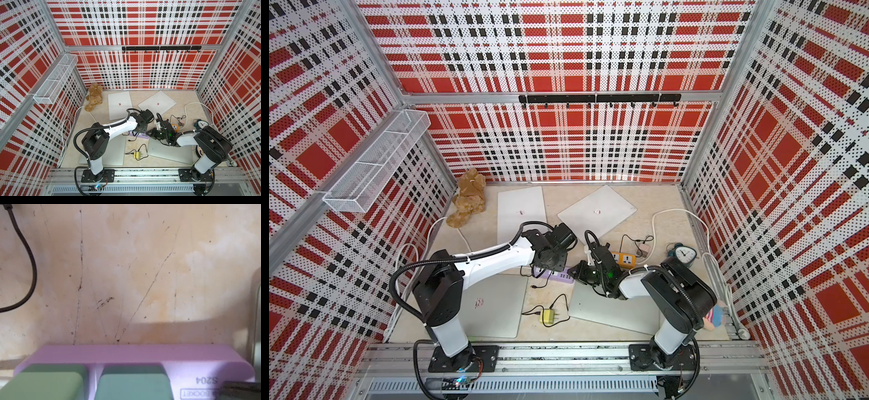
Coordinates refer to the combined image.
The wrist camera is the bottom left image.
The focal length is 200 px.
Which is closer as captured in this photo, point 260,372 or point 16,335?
point 260,372

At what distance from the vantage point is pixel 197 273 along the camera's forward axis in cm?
15.4

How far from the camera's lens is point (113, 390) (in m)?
0.104

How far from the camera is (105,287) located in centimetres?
16.0

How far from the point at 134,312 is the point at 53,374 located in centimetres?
7.1

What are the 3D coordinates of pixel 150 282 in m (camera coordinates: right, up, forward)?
(0.016, 0.014, 0.157)

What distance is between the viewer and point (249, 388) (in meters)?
0.115

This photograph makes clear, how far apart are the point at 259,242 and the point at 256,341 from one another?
0.220 ft

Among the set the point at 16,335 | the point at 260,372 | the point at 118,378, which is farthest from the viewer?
the point at 16,335

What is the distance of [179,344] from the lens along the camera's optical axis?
0.520 ft

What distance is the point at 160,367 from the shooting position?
0.421 feet

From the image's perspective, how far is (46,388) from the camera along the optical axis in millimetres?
107

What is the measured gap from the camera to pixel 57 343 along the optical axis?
16.8cm

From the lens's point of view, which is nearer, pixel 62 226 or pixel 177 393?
pixel 177 393

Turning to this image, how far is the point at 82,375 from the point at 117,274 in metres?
0.074

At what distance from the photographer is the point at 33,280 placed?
0.155 meters

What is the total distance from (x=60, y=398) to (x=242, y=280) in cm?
14.3

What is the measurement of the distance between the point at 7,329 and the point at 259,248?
0.207 metres

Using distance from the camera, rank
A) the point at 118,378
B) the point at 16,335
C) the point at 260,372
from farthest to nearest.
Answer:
the point at 16,335
the point at 260,372
the point at 118,378

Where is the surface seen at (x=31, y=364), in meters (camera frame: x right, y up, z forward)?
(-0.063, -0.038, 0.130)

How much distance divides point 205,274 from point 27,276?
5.49 inches

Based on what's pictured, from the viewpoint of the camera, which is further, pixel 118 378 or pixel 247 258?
pixel 247 258

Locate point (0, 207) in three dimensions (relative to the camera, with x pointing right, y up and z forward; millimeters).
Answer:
(-101, 69, 158)
